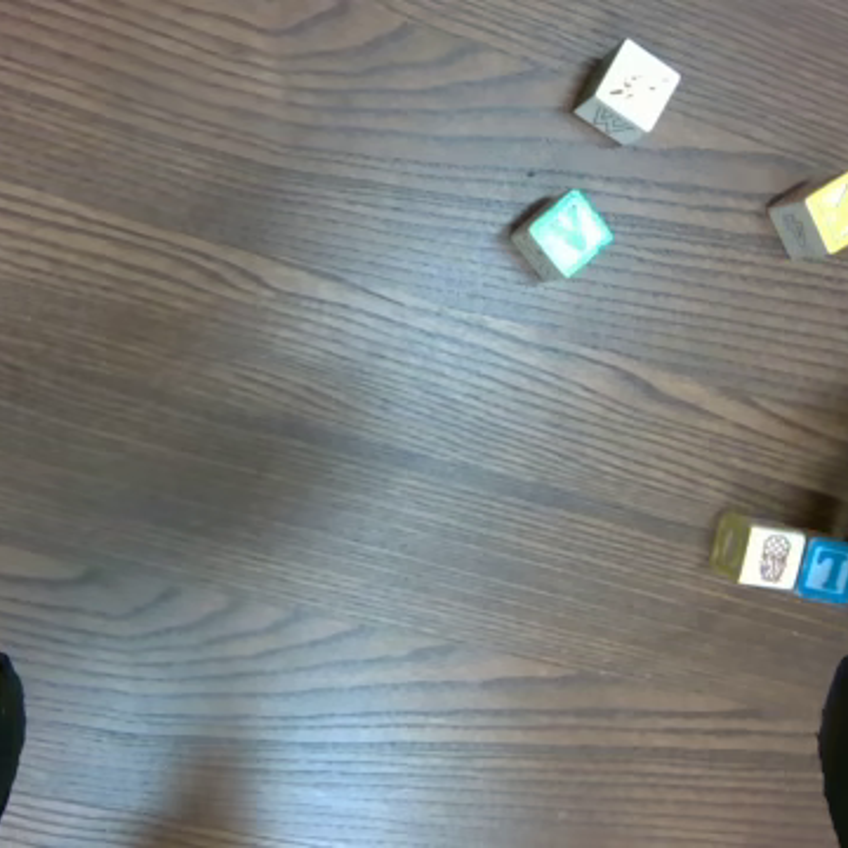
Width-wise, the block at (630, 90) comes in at 1.3 in.
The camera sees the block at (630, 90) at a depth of 13.3 in.
